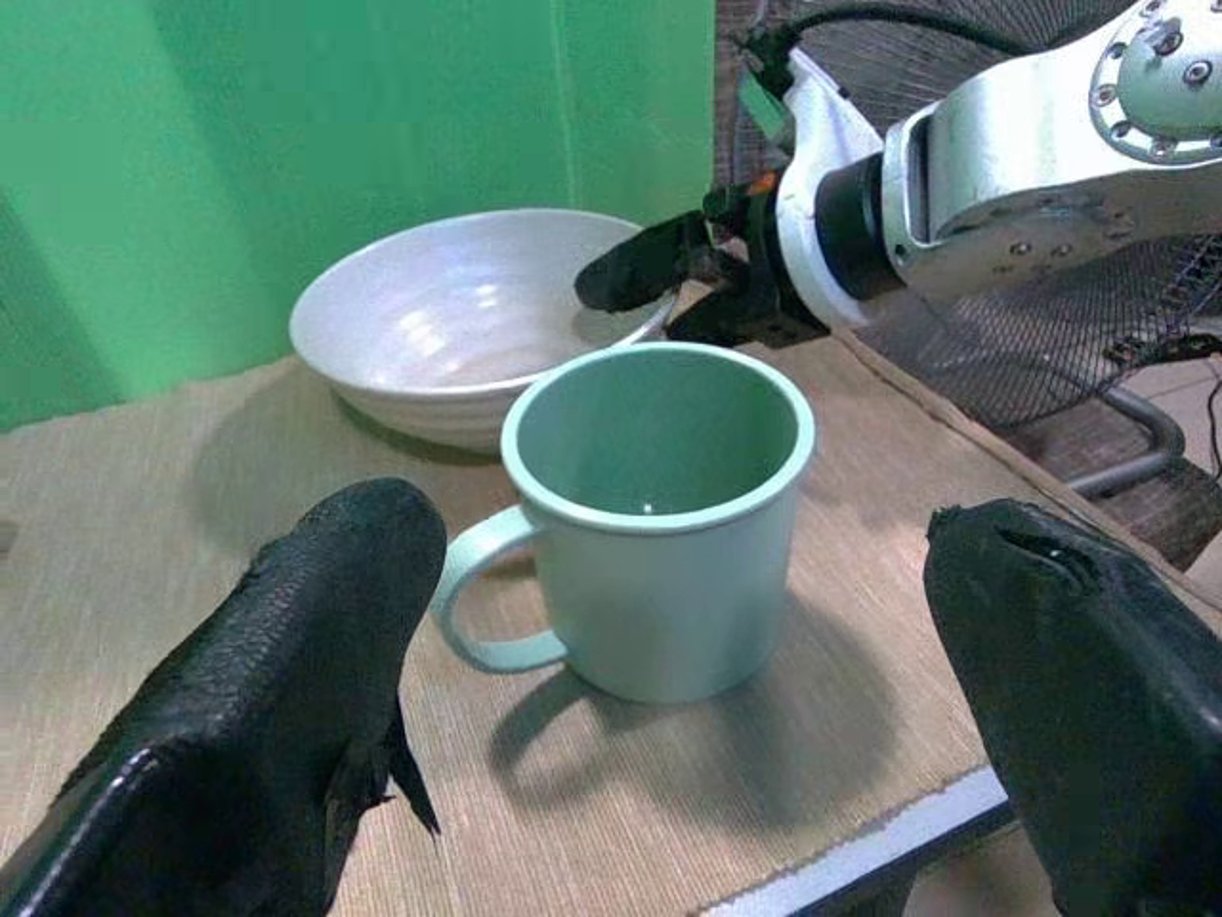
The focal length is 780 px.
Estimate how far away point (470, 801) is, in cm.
21.7
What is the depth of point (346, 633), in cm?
7.2
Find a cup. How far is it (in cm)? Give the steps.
Pixel: (655, 457)
Endpoints: (593, 682), (659, 343)
Span in pixels = sqrt((659 - 593)^2 + (682 - 343)^2) = 345 px
Actual span: about 10.5 cm
Depth = focal length * actual span / span in pixels = 780 * 10.5 / 345 = 23.7 cm
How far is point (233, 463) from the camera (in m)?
0.354
